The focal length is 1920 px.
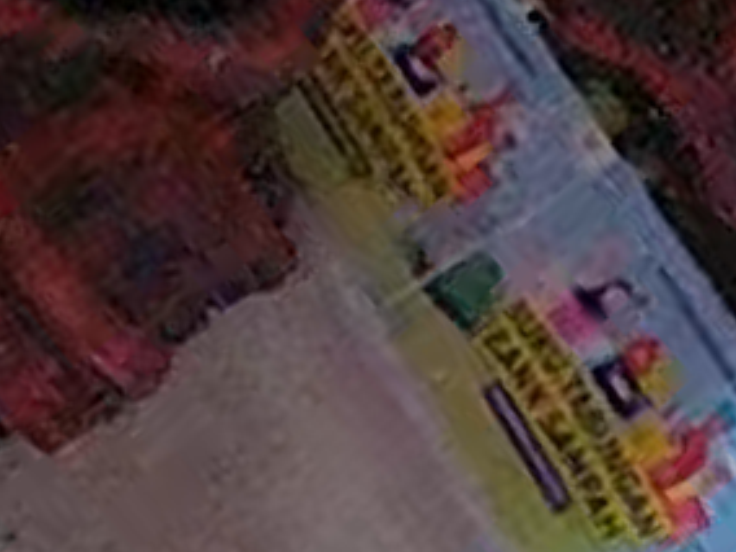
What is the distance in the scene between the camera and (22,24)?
0.364m

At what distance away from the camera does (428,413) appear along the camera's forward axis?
70.5 centimetres

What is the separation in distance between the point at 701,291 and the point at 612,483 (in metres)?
0.079

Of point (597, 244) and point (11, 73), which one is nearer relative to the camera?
point (11, 73)

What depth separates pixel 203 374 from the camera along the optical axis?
0.731 meters

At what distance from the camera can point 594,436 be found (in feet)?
2.240

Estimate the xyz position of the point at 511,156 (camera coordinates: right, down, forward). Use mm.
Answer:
(55, -45, 729)

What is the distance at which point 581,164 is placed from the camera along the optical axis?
2.364 feet

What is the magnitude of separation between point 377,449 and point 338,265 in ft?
0.243

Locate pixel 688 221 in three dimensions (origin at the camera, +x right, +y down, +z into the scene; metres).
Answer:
(0.121, -0.021, 0.718)

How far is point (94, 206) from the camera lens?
461 mm

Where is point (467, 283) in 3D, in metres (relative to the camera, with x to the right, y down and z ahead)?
(0.037, 0.003, 0.718)

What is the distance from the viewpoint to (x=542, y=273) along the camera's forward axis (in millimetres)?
709

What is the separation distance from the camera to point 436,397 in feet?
2.318

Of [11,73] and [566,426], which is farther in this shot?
[566,426]

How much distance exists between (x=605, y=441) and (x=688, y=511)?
0.130ft

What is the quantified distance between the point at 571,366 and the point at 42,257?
27.6 centimetres

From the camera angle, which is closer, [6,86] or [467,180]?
[6,86]

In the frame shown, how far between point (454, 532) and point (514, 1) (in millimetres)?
209

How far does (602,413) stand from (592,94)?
129mm

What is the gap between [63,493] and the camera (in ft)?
2.384
